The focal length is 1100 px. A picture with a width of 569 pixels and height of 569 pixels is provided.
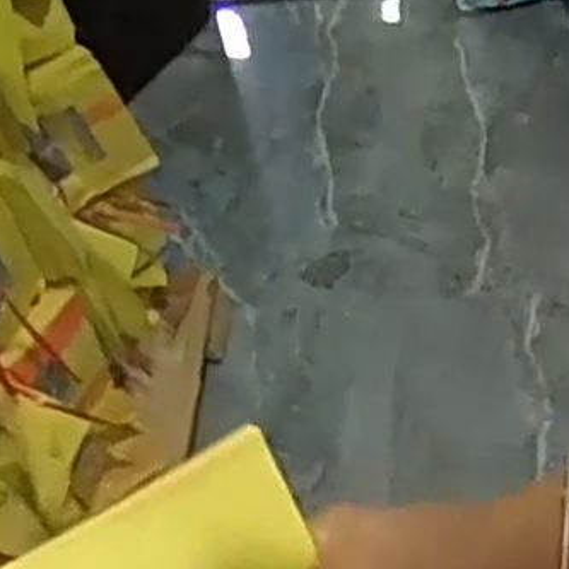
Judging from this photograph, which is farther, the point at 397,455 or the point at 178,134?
the point at 178,134

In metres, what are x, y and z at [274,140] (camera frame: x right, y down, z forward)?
(-0.019, -0.280, 2.159)

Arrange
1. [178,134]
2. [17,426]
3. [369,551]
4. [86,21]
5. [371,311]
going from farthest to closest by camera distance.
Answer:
[86,21], [178,134], [371,311], [17,426], [369,551]

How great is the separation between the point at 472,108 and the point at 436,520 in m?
1.664

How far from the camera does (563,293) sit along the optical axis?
169.9 cm

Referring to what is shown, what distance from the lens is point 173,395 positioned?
1519mm

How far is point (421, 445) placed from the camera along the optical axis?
156.0cm

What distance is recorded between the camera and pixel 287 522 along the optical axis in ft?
1.314

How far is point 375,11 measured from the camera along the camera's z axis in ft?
7.580

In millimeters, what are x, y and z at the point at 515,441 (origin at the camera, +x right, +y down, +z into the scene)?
(326, 223, 1544)

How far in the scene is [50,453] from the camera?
3.818ft

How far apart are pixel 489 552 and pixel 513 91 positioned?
5.531 feet

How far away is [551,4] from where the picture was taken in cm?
211.5

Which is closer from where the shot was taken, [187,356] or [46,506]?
[46,506]

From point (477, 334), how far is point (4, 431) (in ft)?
2.630

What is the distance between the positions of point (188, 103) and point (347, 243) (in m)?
0.437

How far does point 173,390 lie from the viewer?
152.6 centimetres

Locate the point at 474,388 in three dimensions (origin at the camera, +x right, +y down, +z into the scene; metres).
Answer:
(0.279, 0.154, 1.611)

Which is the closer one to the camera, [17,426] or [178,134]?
[17,426]

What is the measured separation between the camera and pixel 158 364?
1559 millimetres

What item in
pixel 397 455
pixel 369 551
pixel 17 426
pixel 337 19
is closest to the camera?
pixel 369 551

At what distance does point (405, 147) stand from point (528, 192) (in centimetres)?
24.1

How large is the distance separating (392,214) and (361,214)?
0.174 ft
